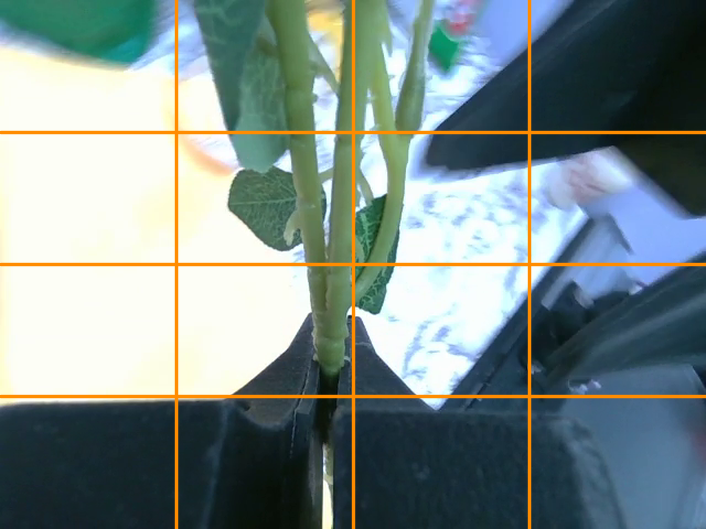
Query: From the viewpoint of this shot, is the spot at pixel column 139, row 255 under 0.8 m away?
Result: yes
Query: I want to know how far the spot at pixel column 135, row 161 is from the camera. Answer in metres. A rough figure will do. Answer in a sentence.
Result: Judging by eye, the spot at pixel column 135, row 161 is 0.40 m from the camera.
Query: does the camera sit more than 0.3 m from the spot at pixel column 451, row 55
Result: yes
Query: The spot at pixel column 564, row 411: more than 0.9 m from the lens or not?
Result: no
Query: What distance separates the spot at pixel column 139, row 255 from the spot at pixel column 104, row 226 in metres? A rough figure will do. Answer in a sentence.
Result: The distance of the spot at pixel column 139, row 255 from the spot at pixel column 104, row 226 is about 0.04 m.
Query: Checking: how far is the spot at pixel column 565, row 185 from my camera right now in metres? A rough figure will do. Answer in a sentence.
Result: The spot at pixel column 565, row 185 has a depth from the camera of 0.71 m.
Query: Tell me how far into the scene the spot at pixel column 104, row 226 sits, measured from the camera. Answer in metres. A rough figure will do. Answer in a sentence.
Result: In camera coordinates, the spot at pixel column 104, row 226 has a depth of 0.37 m.
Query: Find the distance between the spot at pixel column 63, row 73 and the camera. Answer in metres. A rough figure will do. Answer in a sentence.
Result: From the lens, the spot at pixel column 63, row 73 is about 0.38 m away.
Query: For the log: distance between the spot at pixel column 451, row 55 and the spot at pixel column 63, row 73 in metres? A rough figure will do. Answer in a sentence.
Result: Taking depth into account, the spot at pixel column 451, row 55 and the spot at pixel column 63, row 73 are 0.50 m apart.
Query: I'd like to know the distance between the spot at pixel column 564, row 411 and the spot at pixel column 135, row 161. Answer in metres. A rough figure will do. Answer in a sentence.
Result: distance from the spot at pixel column 564, row 411 to the spot at pixel column 135, row 161 is roughly 0.65 m
